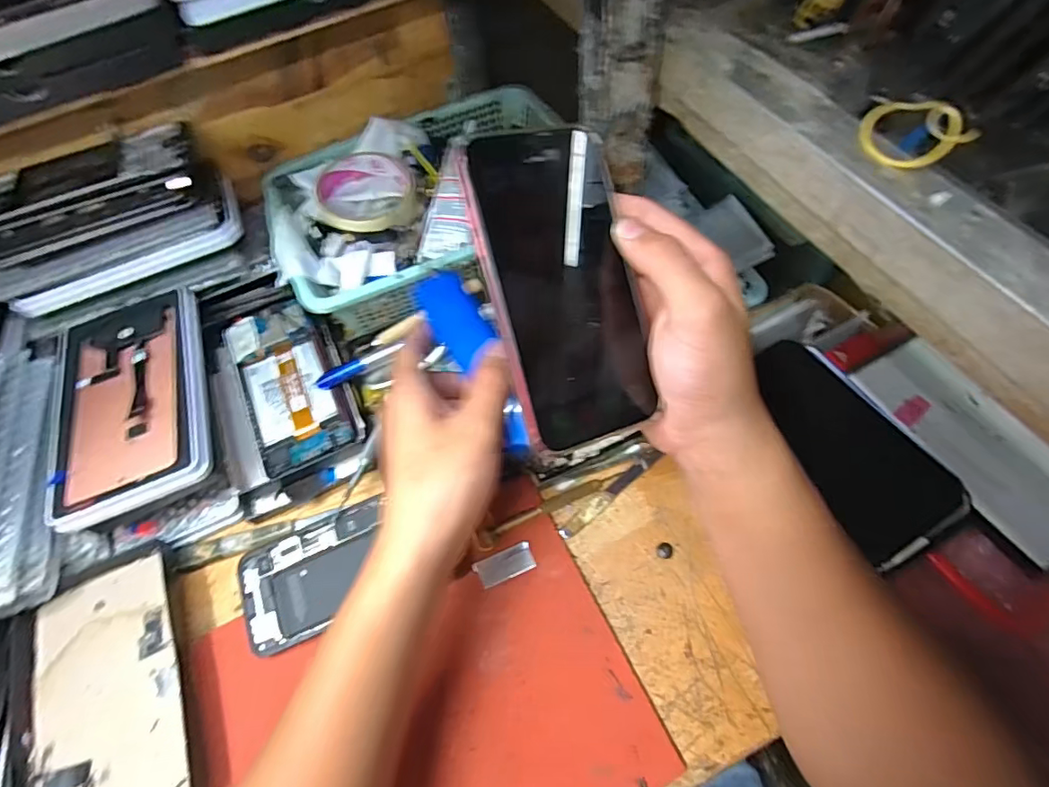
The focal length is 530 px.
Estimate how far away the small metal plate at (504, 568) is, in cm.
36.5
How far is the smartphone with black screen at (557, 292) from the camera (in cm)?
25.6
